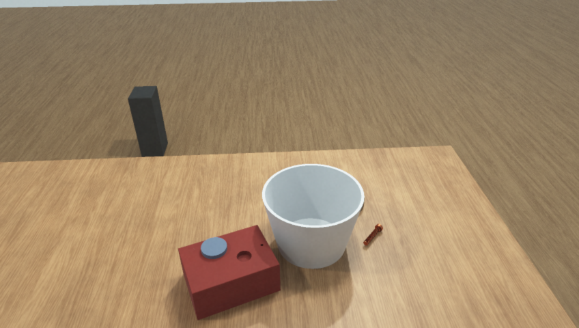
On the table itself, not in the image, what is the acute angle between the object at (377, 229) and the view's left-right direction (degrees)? 52
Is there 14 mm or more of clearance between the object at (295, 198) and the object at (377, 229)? yep
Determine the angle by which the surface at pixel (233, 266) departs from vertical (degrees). 90
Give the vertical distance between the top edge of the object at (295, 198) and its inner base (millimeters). 93
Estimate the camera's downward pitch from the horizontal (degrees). 34
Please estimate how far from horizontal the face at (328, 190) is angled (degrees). 79
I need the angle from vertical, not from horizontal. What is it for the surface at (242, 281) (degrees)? 1
